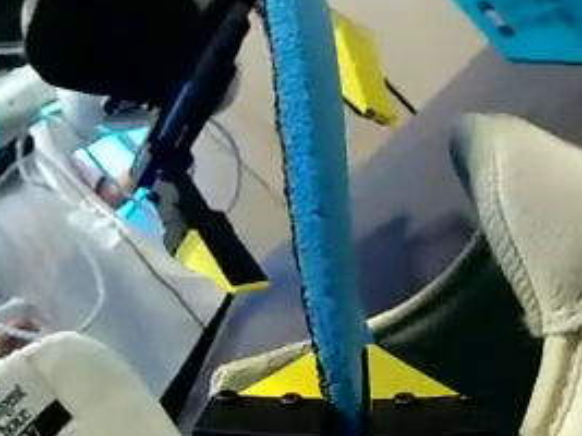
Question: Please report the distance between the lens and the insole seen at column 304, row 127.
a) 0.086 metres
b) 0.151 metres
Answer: a) 0.086 metres

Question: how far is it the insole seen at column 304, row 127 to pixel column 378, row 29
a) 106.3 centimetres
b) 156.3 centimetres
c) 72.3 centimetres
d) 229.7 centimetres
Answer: b) 156.3 centimetres

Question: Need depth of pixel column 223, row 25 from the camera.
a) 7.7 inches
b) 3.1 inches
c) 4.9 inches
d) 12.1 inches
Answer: a) 7.7 inches

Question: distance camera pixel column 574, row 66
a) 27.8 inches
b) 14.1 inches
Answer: b) 14.1 inches

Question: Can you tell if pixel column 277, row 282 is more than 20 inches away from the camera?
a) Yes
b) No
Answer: a) Yes

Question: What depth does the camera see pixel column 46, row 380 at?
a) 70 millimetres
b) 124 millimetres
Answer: b) 124 millimetres

